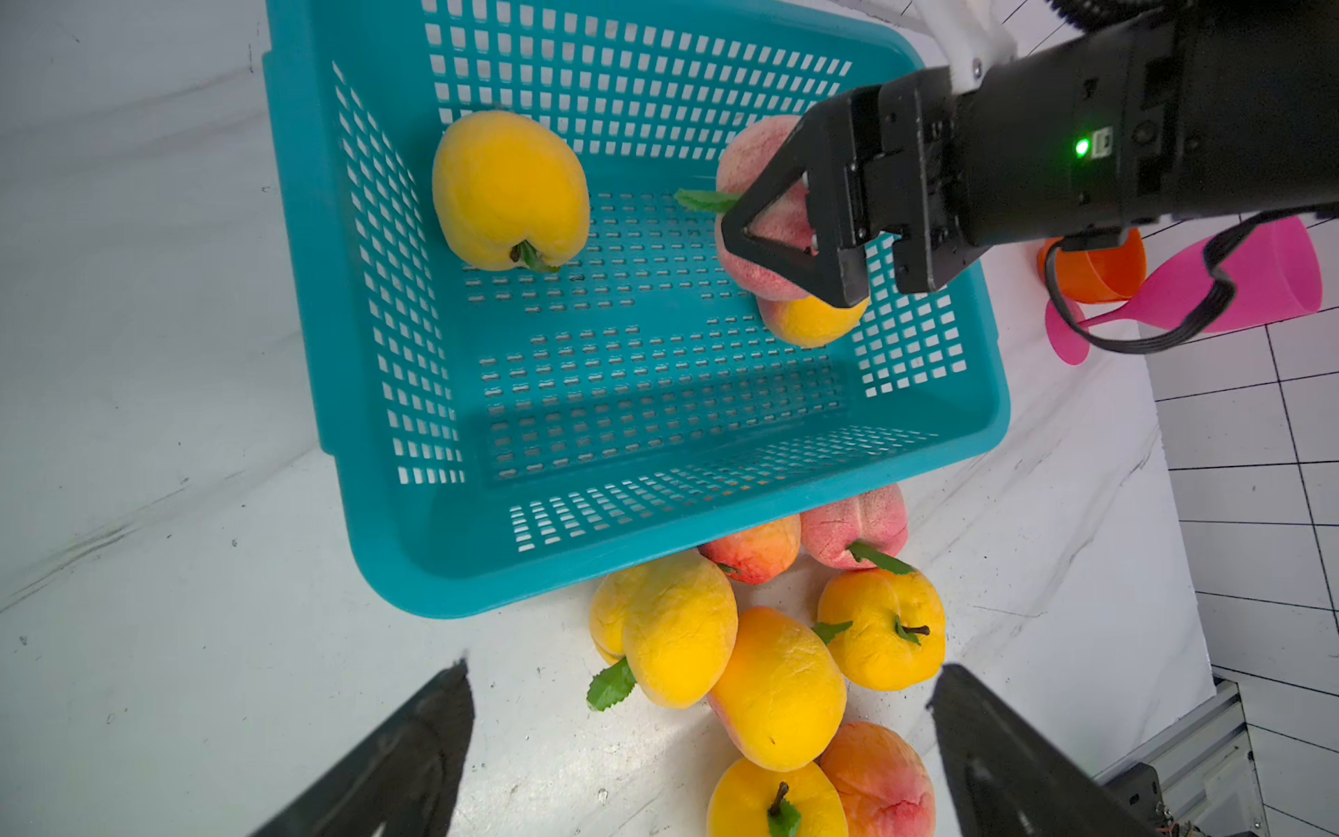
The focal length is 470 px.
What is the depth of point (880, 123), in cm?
15.4
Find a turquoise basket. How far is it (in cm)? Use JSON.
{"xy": [376, 506], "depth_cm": 16.1}
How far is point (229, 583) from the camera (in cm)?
22.0
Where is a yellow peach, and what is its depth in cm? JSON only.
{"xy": [810, 321], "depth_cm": 30.1}
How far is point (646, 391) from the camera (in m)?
0.31
